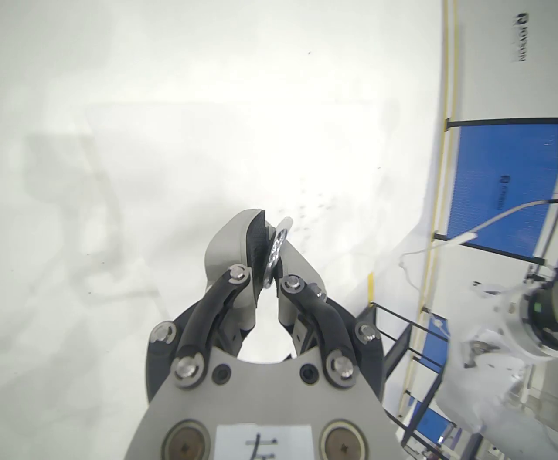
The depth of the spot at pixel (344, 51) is 8.2 inches.
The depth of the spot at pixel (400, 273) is 99.8 inches.
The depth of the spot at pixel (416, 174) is 16.5 inches.
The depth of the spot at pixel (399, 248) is 89.9 inches.
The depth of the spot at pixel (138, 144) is 5.0 inches.
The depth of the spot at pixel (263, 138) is 7.0 inches.
